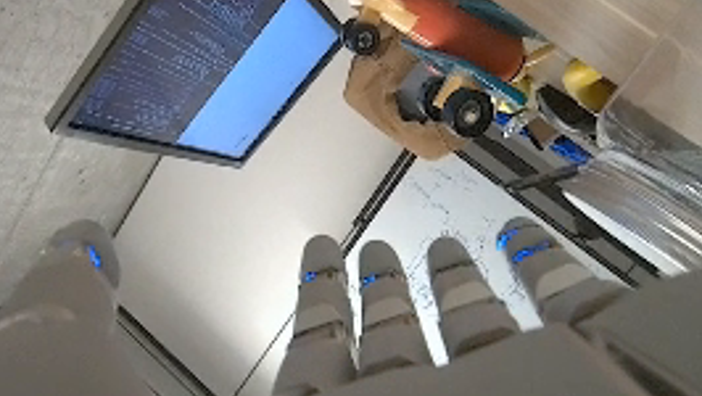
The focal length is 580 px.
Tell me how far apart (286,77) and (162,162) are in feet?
5.283

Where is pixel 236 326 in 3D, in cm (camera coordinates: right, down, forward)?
(-52.3, 52.5, 252.7)

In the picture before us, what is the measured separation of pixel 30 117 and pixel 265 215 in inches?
42.89

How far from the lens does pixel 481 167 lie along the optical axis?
82.23 inches

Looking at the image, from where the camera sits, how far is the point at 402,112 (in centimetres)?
196.8

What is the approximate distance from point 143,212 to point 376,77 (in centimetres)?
131.4

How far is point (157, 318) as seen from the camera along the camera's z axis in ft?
8.462

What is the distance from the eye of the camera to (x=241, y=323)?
2524mm

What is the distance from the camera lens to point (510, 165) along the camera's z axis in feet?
6.655

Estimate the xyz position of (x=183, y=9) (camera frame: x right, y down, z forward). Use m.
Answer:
(-0.235, -0.238, 0.786)

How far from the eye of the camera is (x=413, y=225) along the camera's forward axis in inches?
84.70

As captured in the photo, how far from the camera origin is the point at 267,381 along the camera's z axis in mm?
2499

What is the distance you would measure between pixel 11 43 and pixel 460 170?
1.462m

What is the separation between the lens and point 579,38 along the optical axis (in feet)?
1.909

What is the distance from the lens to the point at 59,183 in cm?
197.2

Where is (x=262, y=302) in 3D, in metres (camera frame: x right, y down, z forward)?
(-0.402, 0.421, 2.512)
